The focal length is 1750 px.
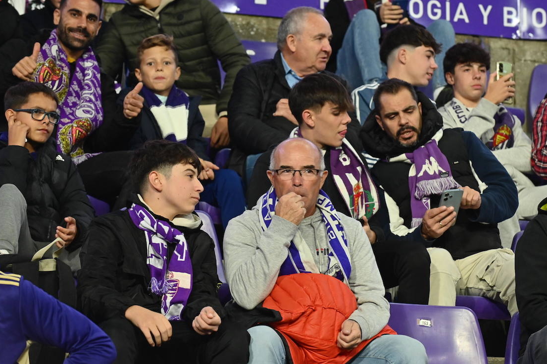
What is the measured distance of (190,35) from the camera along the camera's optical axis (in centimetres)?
1049

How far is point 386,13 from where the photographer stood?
36.0ft

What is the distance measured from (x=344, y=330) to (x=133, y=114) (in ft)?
10.7

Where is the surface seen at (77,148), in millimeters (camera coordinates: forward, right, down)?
(8741, -975, -165)

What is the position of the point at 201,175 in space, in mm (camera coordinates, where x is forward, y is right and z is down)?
(8068, -333, -30)

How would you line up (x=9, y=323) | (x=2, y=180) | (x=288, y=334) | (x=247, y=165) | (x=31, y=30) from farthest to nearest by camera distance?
(x=31, y=30) > (x=247, y=165) > (x=2, y=180) > (x=288, y=334) > (x=9, y=323)

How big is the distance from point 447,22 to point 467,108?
189cm

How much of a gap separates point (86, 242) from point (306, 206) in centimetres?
86

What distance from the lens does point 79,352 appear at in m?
4.81

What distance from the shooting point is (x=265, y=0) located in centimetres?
1184

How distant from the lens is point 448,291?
7.17m

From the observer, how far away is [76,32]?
9049 millimetres

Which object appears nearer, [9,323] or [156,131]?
[9,323]

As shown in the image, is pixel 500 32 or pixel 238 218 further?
pixel 500 32

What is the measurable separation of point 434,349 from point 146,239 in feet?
3.87

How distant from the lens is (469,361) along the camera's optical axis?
6.36 meters

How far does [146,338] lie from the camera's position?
18.2 feet

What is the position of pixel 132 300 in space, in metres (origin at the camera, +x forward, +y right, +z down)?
(5.68, -0.46, 0.38)

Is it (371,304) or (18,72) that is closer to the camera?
(371,304)

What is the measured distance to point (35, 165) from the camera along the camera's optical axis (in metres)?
7.37

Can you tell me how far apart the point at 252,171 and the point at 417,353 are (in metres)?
2.27

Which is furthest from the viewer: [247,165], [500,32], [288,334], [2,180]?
[500,32]

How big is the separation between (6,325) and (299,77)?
15.9 ft
